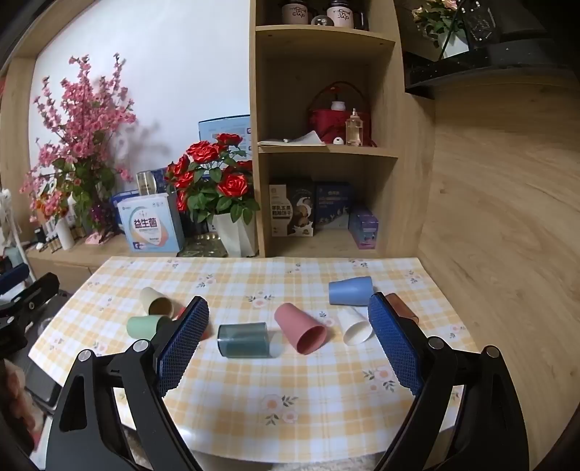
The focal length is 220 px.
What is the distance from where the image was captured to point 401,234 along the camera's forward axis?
2.242ft

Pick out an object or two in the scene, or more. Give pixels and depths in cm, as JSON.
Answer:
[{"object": "blue cup", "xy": [350, 291], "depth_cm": 50.2}, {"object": "pink cup", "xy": [300, 328], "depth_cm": 39.1}, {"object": "grey translucent cup", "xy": [243, 341], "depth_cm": 37.5}, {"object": "white cup", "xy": [355, 326], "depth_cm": 42.6}]

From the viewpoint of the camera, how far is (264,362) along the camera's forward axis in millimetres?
390

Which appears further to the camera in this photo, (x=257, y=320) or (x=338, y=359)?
(x=257, y=320)

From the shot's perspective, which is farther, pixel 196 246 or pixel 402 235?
pixel 196 246

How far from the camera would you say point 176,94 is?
2.631 ft

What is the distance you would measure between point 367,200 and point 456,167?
1.511 feet

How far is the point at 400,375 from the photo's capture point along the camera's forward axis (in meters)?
0.068

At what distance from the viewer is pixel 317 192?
2.995 ft

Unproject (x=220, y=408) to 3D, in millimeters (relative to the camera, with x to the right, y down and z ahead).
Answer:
(-114, 287, 294)

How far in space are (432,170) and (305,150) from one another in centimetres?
41.1

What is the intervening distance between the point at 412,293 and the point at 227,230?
59.9 cm

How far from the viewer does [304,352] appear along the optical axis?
1.328 ft

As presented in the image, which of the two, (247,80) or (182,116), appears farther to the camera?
(182,116)

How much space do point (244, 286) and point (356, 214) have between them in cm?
51.7

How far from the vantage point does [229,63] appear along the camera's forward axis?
0.747 meters

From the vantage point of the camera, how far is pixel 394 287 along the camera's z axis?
0.578 meters

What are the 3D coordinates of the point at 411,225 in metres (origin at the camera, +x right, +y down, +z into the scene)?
(0.417, -0.052, 0.666)
